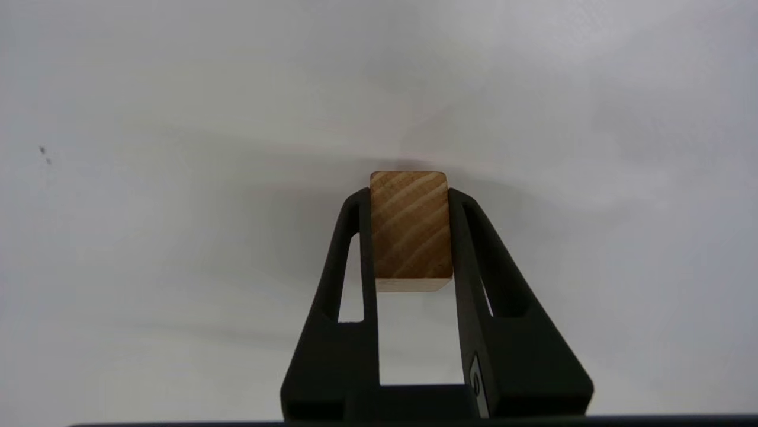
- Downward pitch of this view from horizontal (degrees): 63
